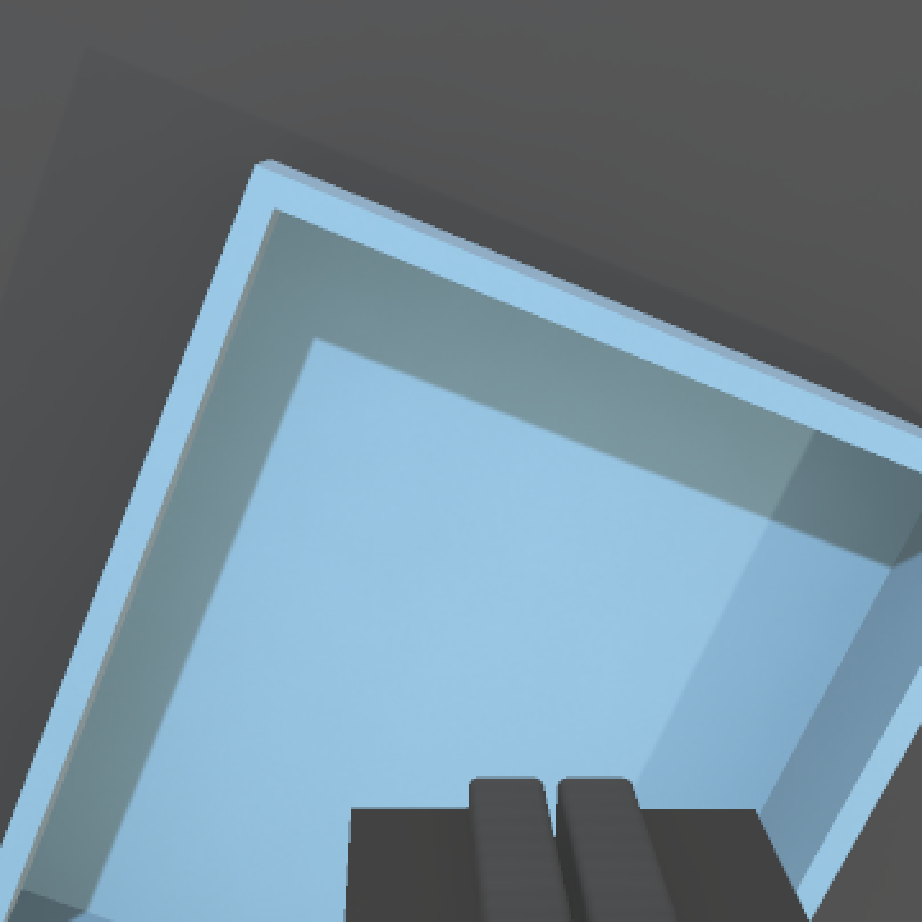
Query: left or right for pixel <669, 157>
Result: right
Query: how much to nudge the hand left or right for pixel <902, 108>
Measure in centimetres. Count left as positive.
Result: -4.3
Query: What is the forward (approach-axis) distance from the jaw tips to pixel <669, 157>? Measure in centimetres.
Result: 6.7
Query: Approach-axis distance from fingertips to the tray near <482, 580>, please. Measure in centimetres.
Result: 6.2
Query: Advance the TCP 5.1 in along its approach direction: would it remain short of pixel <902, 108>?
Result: No
